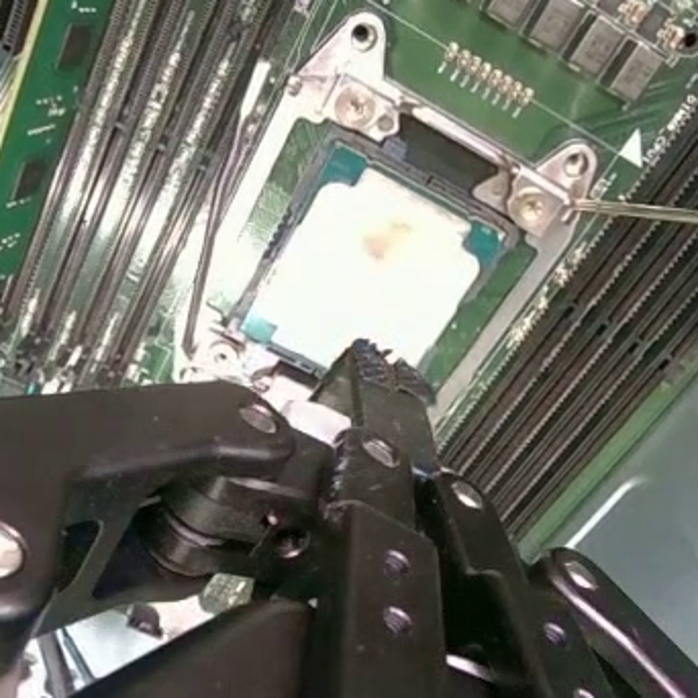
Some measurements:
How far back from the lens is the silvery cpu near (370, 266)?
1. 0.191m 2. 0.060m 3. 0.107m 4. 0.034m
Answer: 1. 0.191m
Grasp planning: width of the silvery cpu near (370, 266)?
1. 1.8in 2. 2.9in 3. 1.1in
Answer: 1. 1.8in
